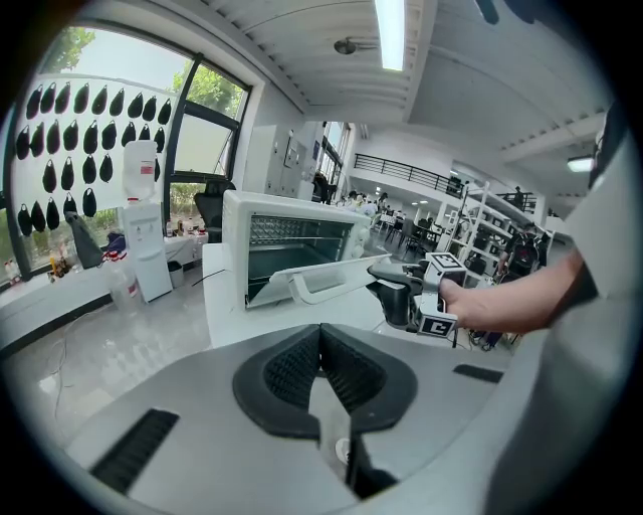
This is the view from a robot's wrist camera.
Operator: Is the point at (298, 294) further back in the scene than the point at (206, 154)?
A. Yes
B. No
Robot: B.
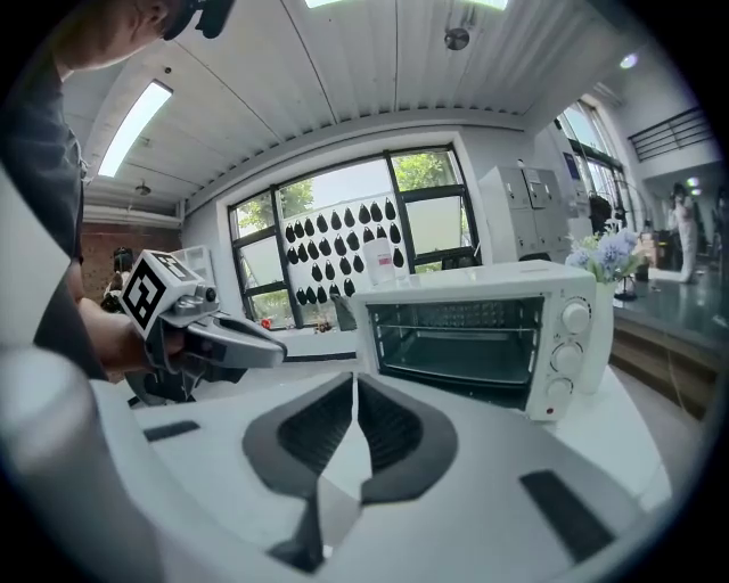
Operator: Is the point at (382, 254) further back in the scene than the point at (205, 200)?
A. Yes
B. No
Robot: B.
